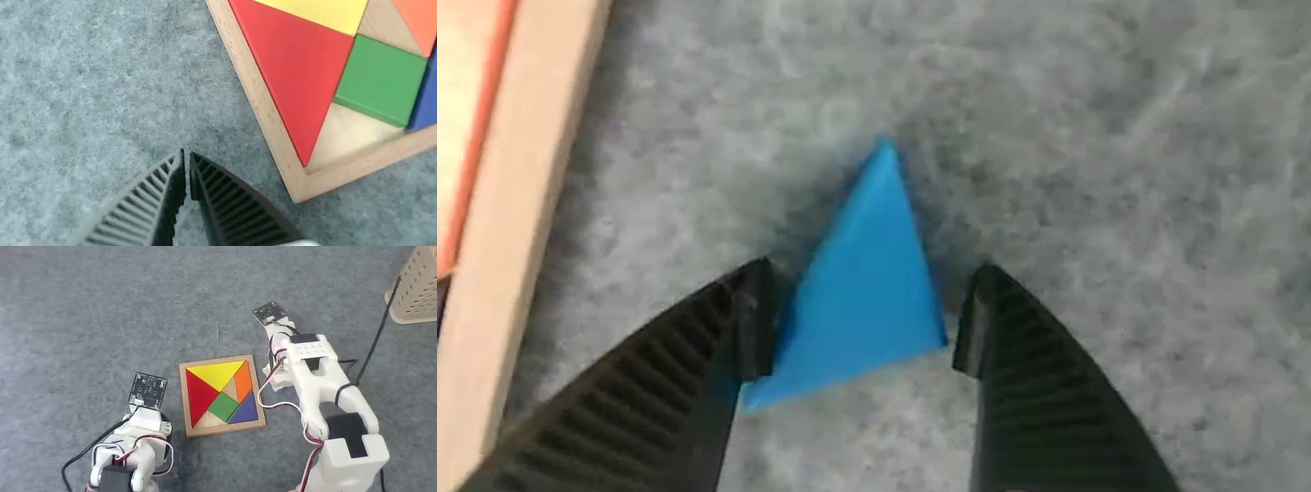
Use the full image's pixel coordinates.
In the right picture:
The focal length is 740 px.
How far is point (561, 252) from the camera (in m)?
0.116
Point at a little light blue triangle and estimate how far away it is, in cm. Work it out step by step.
Location: (862, 247)
Opposite edges: (806, 269), (943, 346)
Size in the image = √((943 − 806)² + (346 − 269)²) = 157 px
Real size ≈ 2.4 cm
Distance = focal length × real size / size in the image = 740 × 2.4 / 157 = 11.3 cm
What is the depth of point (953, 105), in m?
0.109
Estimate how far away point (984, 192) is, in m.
0.114
